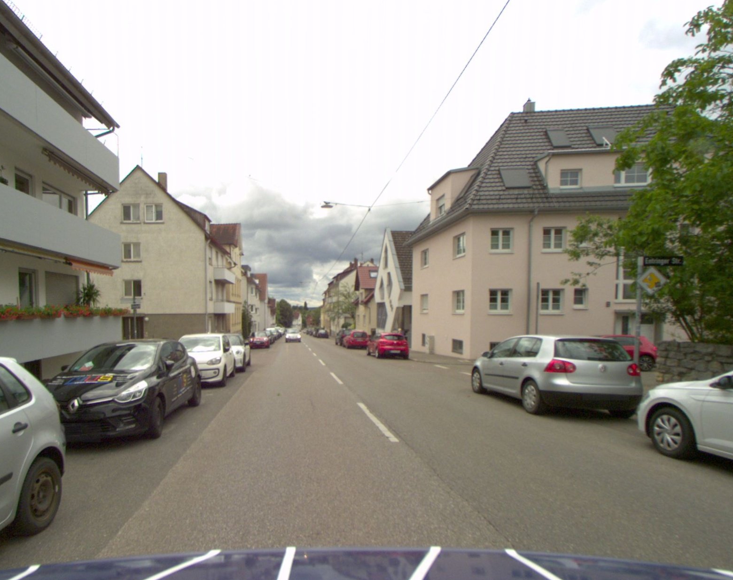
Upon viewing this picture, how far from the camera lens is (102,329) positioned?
40.5ft

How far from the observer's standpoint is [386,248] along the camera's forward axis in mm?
41576

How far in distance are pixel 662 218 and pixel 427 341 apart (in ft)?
58.4

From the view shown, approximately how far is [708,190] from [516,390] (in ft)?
16.7

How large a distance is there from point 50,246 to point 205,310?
64.6ft

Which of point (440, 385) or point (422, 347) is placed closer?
point (440, 385)

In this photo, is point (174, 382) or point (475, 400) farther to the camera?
point (475, 400)

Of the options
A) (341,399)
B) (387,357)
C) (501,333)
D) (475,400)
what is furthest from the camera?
(387,357)

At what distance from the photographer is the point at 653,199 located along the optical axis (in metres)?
10.2

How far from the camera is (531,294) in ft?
72.1

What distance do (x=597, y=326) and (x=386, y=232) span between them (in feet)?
73.0

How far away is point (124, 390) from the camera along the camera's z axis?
5221 mm

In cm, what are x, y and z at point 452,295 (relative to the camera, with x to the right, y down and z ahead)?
(437, 40, 2439)

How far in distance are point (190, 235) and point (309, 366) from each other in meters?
16.5

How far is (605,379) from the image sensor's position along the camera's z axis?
7691 millimetres

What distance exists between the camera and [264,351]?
29.1 metres

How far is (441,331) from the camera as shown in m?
25.8

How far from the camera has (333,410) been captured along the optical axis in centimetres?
840

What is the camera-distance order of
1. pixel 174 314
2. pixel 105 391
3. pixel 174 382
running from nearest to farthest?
pixel 105 391 → pixel 174 382 → pixel 174 314

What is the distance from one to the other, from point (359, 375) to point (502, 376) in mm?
6396

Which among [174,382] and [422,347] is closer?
[174,382]

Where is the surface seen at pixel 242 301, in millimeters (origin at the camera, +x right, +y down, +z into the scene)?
(-15065, 1351, 49422)

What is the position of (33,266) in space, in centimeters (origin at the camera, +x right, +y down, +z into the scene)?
(-962, -75, 1098)
